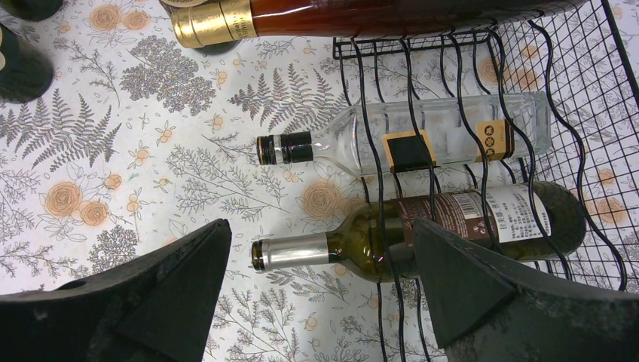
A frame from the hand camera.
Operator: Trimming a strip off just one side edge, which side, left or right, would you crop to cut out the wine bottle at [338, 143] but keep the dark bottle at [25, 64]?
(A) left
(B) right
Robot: B
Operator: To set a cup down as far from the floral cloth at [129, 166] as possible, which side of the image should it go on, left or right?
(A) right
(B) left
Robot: A
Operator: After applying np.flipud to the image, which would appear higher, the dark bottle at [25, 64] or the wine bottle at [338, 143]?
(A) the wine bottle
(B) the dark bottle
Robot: A
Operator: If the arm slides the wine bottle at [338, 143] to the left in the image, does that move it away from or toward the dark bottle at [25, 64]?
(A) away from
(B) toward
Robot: B
